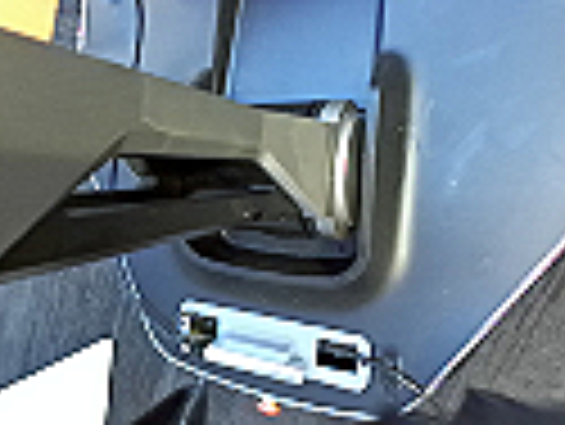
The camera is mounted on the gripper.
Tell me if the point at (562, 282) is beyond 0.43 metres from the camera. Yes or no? yes
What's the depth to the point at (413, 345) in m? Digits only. 0.367
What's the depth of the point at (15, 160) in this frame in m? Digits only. 0.108
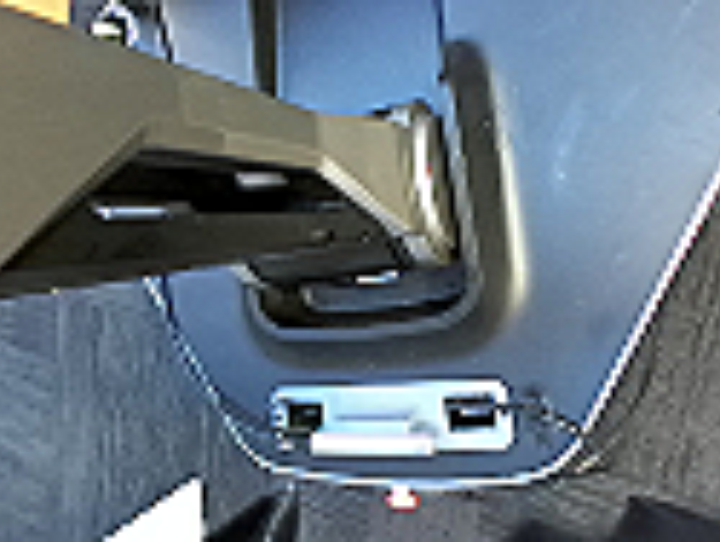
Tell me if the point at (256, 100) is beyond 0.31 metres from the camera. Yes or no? no
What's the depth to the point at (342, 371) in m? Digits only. 0.448
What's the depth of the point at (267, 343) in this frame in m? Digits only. 0.482
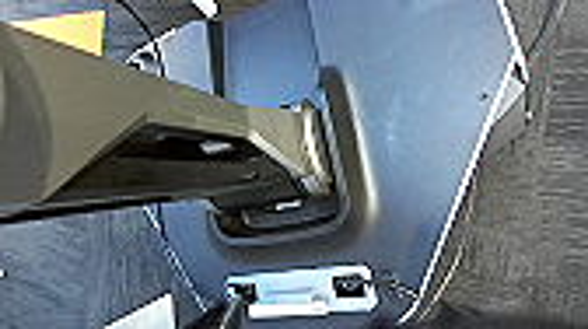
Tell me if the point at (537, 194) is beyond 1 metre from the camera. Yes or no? no
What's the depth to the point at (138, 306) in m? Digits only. 0.959
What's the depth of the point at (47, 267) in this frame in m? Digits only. 1.161
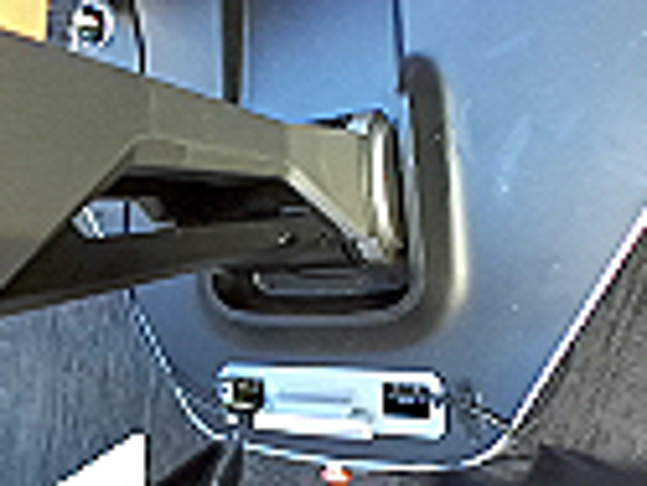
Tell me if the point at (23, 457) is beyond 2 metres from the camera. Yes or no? no
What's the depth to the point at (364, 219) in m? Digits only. 0.330
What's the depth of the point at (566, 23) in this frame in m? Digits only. 0.355
